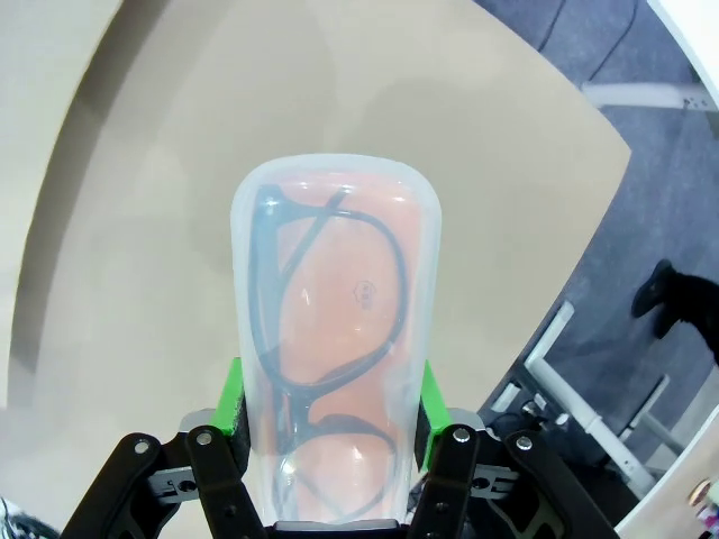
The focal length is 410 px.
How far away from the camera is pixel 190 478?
9.1 centimetres

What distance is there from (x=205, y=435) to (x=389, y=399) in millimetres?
54

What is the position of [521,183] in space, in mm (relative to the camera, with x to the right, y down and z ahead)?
(108, -63, 252)

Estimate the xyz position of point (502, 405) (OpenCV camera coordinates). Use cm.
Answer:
(55.3, 49.9, 146.2)

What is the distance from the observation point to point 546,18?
101.7cm

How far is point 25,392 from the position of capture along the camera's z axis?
0.24m

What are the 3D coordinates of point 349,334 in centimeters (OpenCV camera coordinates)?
(-0.3, 1.6, 11.1)

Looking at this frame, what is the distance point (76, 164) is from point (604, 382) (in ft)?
6.57

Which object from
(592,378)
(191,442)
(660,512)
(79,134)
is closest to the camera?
(191,442)

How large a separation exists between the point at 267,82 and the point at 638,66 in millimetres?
1587

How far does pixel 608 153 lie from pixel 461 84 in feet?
0.43

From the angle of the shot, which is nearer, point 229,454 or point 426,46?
point 229,454

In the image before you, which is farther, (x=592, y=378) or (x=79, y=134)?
(x=592, y=378)

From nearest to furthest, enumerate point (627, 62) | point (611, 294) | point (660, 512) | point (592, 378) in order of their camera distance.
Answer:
1. point (660, 512)
2. point (627, 62)
3. point (611, 294)
4. point (592, 378)

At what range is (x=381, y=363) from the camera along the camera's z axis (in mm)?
114

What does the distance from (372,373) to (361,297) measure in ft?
0.08

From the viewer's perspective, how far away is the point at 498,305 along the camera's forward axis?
281 millimetres

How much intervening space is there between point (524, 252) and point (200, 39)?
248 millimetres

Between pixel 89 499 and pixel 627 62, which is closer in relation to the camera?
pixel 89 499

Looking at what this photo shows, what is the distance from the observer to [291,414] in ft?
0.39

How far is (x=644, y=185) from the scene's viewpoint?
1294 millimetres

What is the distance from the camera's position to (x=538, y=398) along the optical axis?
1.41m

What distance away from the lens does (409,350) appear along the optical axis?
114 mm
